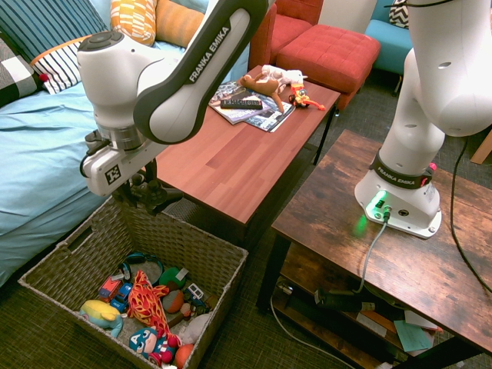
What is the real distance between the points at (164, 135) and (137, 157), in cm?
18.3
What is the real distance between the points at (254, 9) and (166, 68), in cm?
16.0
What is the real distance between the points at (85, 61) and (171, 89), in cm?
14.4
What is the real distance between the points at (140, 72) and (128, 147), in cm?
13.5
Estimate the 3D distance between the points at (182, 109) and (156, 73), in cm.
8.1
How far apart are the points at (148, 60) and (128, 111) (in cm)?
9.0
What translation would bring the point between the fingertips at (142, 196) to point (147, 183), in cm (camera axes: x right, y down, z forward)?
0.9, -3.0, 0.5
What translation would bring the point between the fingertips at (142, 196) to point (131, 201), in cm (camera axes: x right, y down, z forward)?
-0.8, 0.8, -4.5
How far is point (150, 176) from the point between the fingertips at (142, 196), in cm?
5.6
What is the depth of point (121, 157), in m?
0.563
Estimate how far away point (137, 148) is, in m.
0.571
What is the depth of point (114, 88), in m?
0.465
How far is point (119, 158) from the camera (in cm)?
55.7
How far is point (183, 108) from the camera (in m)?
0.427
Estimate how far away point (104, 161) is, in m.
0.529
